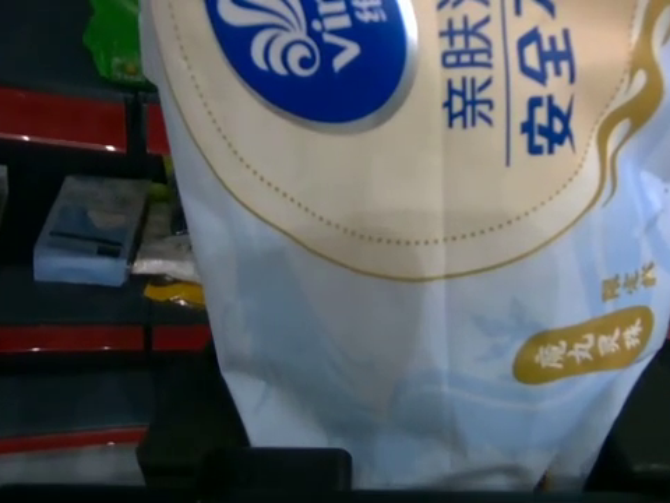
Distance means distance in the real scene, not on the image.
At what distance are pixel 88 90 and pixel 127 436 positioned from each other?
0.818 meters

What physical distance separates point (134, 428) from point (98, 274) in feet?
1.441

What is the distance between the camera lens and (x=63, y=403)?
0.951 meters

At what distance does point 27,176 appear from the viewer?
0.738 m

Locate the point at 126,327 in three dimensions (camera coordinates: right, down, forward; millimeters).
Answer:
(-297, 110, 676)

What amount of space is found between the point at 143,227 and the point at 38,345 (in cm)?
21.4

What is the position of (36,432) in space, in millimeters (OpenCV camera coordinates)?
(-576, 352, 923)

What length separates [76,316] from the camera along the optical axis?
65.9 cm

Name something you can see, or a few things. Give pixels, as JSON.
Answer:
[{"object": "white-and-blue soft pack", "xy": [443, 210]}]

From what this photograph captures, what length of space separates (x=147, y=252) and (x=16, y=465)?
61.9cm

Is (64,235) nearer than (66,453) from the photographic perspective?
Yes

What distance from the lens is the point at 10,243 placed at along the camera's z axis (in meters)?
0.683

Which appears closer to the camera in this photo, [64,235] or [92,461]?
[64,235]

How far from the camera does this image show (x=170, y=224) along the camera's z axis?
70.9cm

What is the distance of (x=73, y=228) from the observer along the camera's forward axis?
67.4cm

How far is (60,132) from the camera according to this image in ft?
1.215

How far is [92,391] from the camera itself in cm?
96.9
